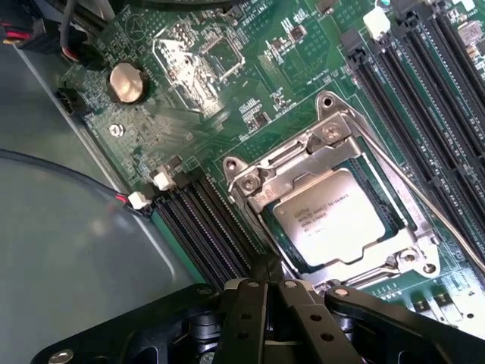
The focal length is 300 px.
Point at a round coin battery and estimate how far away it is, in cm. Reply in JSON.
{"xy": [126, 81], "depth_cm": 15.6}
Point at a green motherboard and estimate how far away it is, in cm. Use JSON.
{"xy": [189, 75], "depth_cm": 15.1}
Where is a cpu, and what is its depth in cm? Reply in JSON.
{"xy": [330, 216], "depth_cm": 14.3}
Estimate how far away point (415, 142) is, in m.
0.129
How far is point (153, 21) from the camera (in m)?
0.148
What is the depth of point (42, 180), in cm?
13.8
